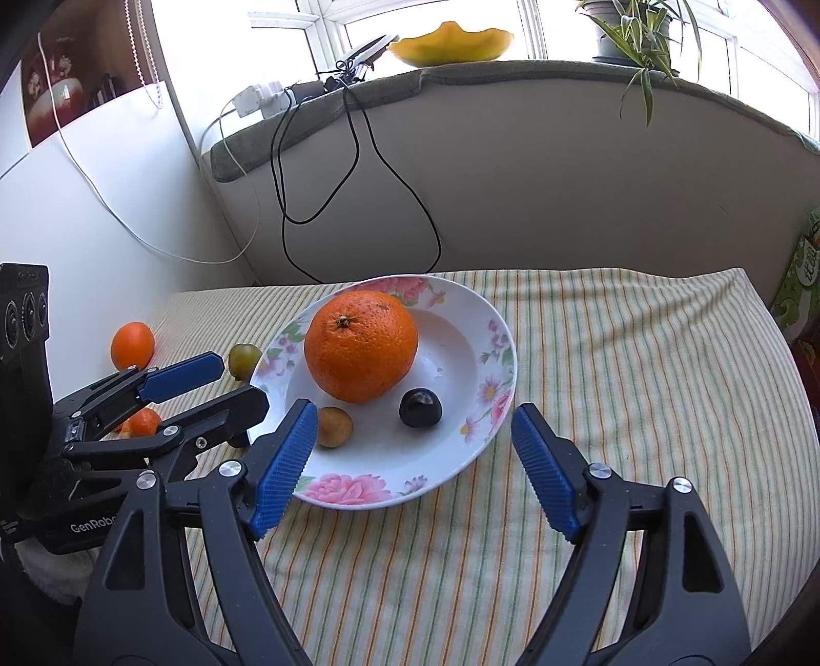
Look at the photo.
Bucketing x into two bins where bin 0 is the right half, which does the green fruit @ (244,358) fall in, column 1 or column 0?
column 1
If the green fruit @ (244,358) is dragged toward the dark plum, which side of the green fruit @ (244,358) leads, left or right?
right
